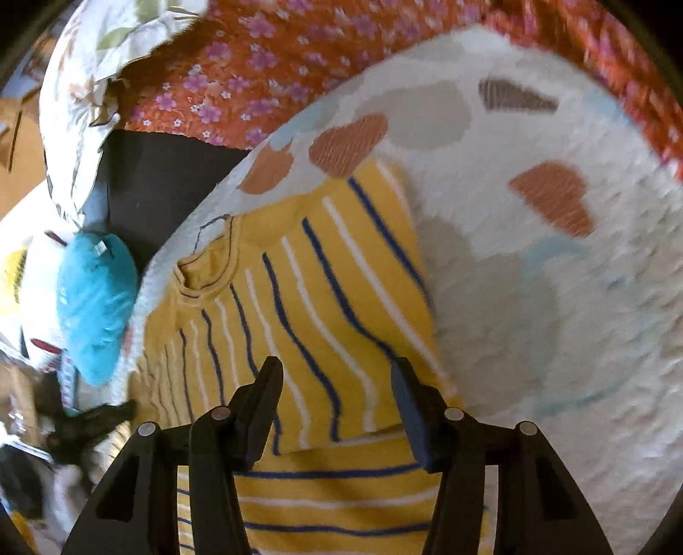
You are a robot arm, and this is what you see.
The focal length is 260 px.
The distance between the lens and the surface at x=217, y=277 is 24.4 cm.
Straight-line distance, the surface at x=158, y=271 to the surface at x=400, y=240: 46.8 cm.
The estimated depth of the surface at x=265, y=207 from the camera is 23.1 cm.
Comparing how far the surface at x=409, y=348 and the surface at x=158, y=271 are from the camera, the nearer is the surface at x=409, y=348.
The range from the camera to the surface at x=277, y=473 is 13.9 cm.
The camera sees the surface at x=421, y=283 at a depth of 13.1 cm.
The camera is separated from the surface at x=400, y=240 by 14.1 cm.
